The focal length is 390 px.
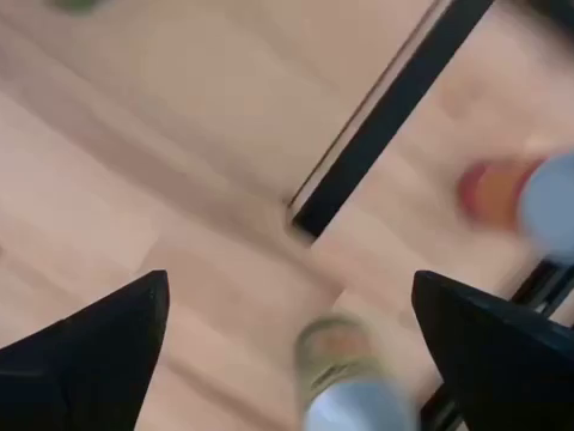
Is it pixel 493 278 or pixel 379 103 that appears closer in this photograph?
pixel 379 103

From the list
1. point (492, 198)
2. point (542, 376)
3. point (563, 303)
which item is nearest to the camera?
point (542, 376)

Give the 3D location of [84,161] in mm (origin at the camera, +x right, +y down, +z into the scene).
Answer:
(-165, -44, 307)

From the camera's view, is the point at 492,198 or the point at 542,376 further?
the point at 492,198

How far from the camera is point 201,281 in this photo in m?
0.32

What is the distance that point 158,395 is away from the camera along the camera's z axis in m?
0.33

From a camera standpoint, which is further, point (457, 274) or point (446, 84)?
point (457, 274)

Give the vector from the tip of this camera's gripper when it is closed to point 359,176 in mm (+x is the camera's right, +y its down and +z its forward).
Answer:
(53, -50, 201)

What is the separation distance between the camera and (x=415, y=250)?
322 millimetres

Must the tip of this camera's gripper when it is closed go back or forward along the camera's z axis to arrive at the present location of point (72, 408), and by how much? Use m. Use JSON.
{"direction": "back", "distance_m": 0.050}

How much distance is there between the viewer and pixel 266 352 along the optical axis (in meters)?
0.33

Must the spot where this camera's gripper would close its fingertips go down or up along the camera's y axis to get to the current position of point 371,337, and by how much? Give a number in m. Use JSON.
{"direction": "down", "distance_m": 0.080}

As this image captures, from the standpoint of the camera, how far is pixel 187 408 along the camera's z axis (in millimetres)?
335

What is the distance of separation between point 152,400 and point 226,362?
7.6 cm

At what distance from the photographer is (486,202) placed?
27.8 centimetres

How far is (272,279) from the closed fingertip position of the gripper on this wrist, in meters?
0.22

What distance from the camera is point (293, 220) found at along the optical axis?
0.32 metres

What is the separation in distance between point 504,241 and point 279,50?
0.23 m

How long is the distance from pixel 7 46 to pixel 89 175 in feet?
0.39

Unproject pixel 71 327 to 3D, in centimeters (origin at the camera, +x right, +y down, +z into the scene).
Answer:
(-4.0, 2.1, 6.9)

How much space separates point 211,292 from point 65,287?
125 mm

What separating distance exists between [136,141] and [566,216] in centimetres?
29.6

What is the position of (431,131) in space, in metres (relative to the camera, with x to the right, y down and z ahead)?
(0.110, -0.065, 0.309)

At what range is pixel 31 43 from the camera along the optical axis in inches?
11.65

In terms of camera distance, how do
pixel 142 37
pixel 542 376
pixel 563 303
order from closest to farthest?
pixel 542 376 < pixel 142 37 < pixel 563 303

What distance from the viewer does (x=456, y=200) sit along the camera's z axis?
1.042 feet

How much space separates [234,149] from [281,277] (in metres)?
0.11
